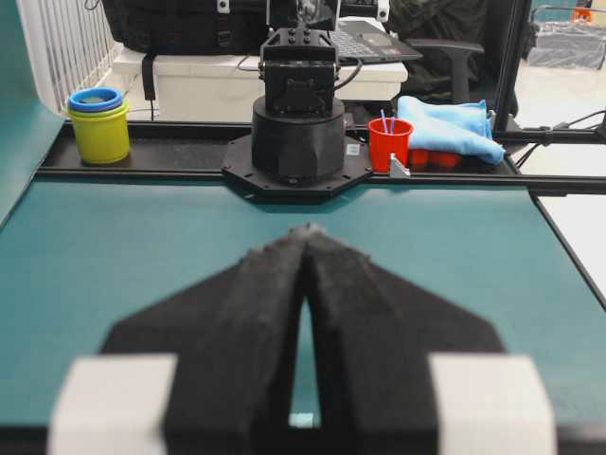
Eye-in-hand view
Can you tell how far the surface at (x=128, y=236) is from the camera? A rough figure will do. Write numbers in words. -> fifty-nine centimetres
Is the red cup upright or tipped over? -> Upright
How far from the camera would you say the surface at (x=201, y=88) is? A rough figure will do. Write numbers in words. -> one hundred seventeen centimetres
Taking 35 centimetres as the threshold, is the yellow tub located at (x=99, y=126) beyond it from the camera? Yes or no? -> yes
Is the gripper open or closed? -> Closed, or nearly so
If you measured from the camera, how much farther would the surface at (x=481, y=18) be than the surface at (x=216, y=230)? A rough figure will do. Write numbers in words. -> one hundred twenty-four centimetres
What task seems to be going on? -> None yet; the gripper is over an empty work surface
